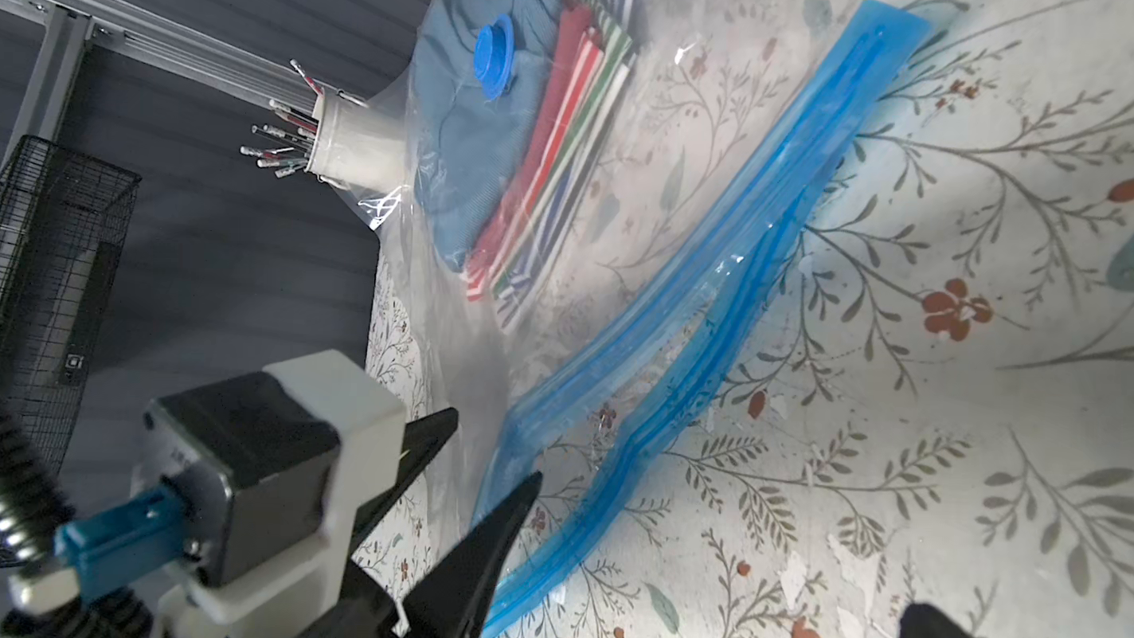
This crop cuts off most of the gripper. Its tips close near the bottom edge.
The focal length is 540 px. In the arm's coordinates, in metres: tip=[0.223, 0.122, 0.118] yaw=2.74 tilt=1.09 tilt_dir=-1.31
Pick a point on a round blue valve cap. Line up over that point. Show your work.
Round blue valve cap: pixel (495, 41)
Where the gripper would land: (916, 588)
Offset right in the image ≈ -0.188 m
Offset up in the image ≈ 0.286 m
Image right, in the arm's axes = (cos(yaw), sin(yaw)) = (cos(2.74), sin(2.74)) = (-0.920, 0.391)
Image up, in the arm's axes = (-sin(yaw), cos(yaw)) = (-0.391, -0.920)
Move = offset right × image right + offset up × image up = -0.188 × (-0.920, 0.391) + 0.286 × (-0.391, -0.920) = (0.061, -0.337) m
Target = tip + move = (0.223, 0.122) + (0.061, -0.337) = (0.284, -0.215) m
Distance to move = √(0.061² + (-0.337)²) = 0.342 m
Lined up before the move (within 0.02 m)? 0.342 ≥ 0.02, so no
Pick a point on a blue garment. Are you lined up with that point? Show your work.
Blue garment: pixel (474, 131)
Where the gripper would land: (916, 588)
Offset right in the image ≈ -0.247 m
Offset up in the image ≈ 0.264 m
Image right, in the arm's axes = (cos(yaw), sin(yaw)) = (cos(2.74), sin(2.74)) = (-0.920, 0.391)
Image up, in the arm's axes = (-sin(yaw), cos(yaw)) = (-0.391, -0.920)
Move = offset right × image right + offset up × image up = -0.247 × (-0.920, 0.391) + 0.264 × (-0.391, -0.920) = (0.124, -0.339) m
Target = tip + move = (0.223, 0.122) + (0.124, -0.339) = (0.347, -0.217) m
Distance to move = √(0.124² + (-0.339)²) = 0.361 m
Lined up (within 0.02 m)? 0.361 ≥ 0.02, so no
